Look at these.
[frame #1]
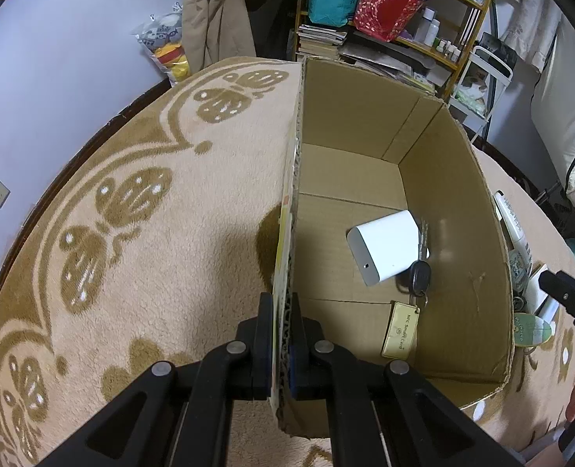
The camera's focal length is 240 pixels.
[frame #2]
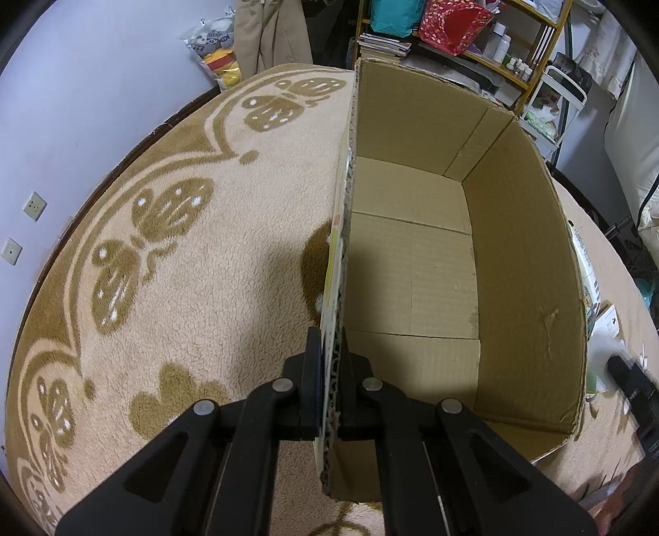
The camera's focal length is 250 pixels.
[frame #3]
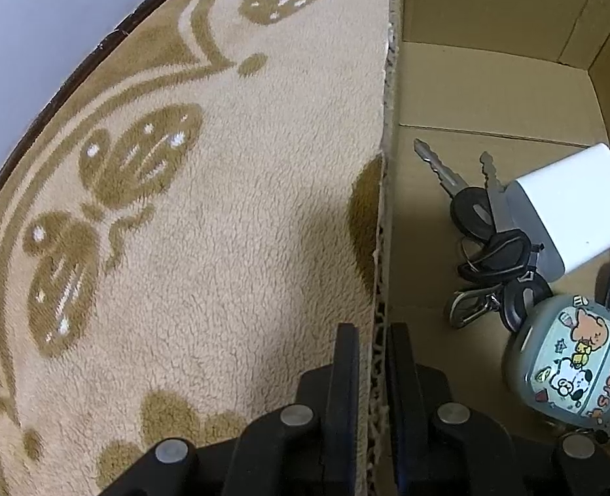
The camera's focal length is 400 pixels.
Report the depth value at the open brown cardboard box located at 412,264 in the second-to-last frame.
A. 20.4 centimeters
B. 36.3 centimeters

A.

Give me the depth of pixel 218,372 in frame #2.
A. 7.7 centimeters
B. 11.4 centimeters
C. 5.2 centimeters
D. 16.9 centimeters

D.

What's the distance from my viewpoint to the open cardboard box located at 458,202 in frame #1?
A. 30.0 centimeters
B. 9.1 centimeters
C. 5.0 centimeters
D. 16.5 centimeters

D.

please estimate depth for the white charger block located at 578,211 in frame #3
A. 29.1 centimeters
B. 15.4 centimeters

B.

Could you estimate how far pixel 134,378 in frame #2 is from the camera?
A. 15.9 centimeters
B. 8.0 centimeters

A.

